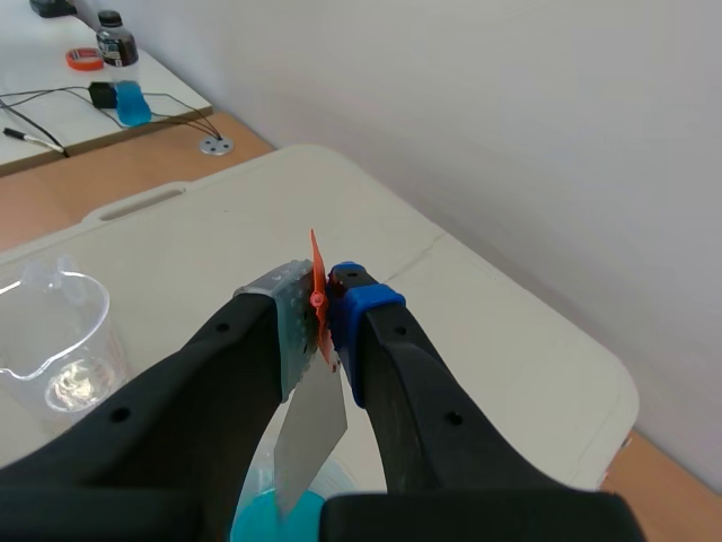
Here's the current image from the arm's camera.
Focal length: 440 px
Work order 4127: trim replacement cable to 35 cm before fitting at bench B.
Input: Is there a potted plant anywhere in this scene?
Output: No, there isn't.
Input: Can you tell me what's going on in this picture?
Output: A dark two-fingered gripper is holding a small orange-red item above a pale board on a table, with clear containers, a bottle and some cables nearby.
Input: Any idea how far the point at x=318, y=281 is from the spot at pixel x=685, y=353?
Output: 61.6 centimetres
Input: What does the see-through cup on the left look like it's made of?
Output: It looks like clear plastic or glass.
Input: What is the distance between the camera and the spot at pixel x=447, y=127?
Output: 66.1 centimetres
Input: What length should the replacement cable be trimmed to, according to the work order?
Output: It should be trimmed to 35 cm.
Input: What's the range from the camera to the spot at pixel x=537, y=208?
Output: 61.8 centimetres
Input: how far away is the point at x=318, y=281 from the camera in this shot
Output: 12.6 centimetres
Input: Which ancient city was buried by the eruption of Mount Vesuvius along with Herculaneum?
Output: Pompeii
